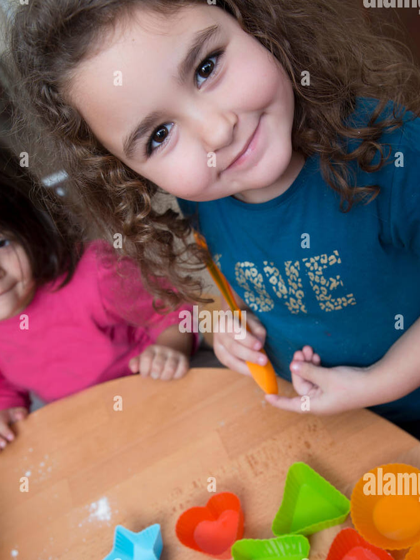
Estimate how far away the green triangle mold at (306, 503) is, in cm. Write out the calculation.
Opposite edges: (276, 512), (349, 512)
Actual span ≈ 7.7 cm
Span in pixels = 349 - 276 = 73 px
Focal length ≈ 610 px
Depth = focal length * actual span / span in pixels = 610 * 7.7 / 73 = 64.3 cm
